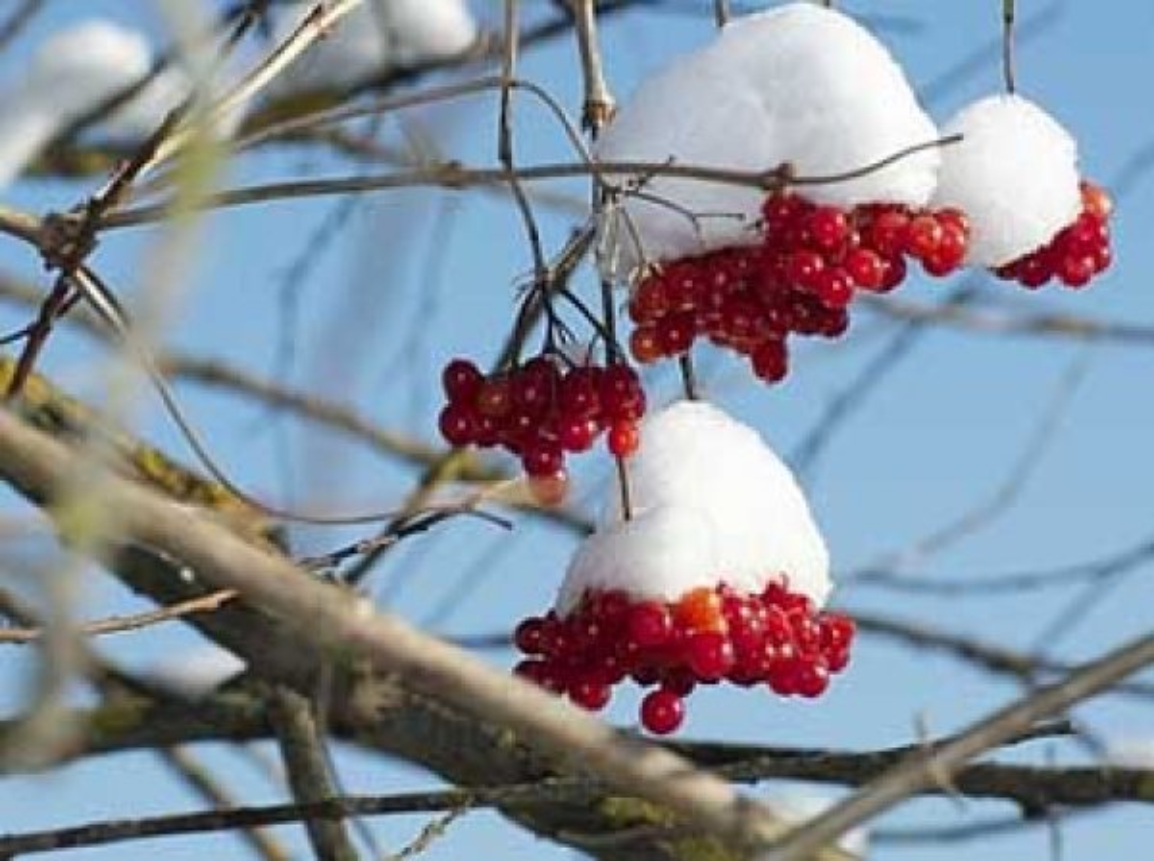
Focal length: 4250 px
The physical length of the cluster of red berries located at 683,648 comes to roughly 0.073 meters.
For the snow cap located at 702,516, the width is 0.053 meters.
As the crow flies, the snow cap located at 702,516 to the snow-covered berry cluster located at 787,277 is 0.088 meters.
The snow cap located at 702,516 sits 0.982 meters from the camera.
